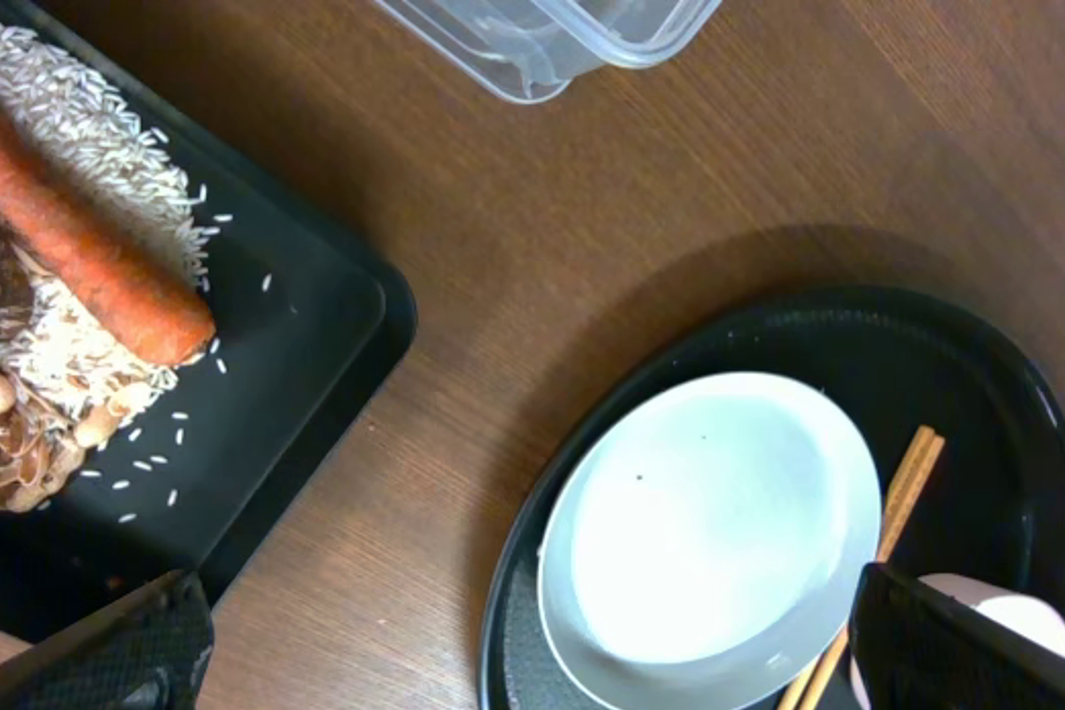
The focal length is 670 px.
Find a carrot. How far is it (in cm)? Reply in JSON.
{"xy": [147, 307], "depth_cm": 22.7}
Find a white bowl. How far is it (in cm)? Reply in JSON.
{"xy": [713, 533], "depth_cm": 34.4}
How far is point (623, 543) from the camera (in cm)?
33.1
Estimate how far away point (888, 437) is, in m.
0.36
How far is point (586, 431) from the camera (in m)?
0.31
